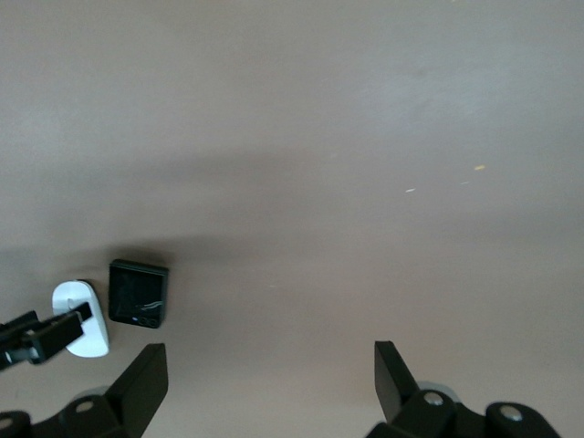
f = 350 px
[INFO] left or right from the gripper to the white mouse at (69,294): Left
[INFO] fingertip advance needed to reach the white mouse at (69,294): 28.3 centimeters
